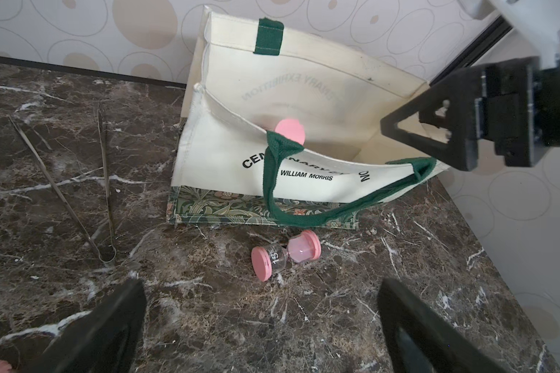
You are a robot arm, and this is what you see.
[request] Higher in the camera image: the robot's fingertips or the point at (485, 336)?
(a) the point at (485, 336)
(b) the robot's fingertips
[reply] (b)
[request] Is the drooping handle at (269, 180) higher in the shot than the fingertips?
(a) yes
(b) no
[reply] (a)
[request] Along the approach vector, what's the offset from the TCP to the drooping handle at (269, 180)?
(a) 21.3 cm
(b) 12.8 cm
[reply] (b)
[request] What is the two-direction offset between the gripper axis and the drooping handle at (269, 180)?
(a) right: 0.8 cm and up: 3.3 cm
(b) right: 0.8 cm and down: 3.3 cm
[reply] (b)
